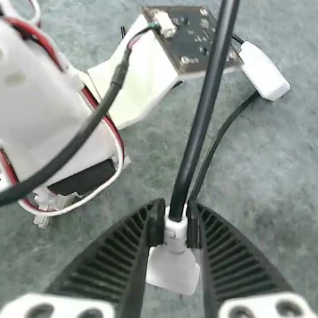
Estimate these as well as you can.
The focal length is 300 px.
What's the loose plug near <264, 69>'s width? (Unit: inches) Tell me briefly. 1.1 inches or so.
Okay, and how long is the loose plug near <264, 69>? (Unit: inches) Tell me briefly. I'd put the loose plug near <264, 69> at 2.4 inches.
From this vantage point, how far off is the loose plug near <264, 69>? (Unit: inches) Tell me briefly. 10.9 inches.
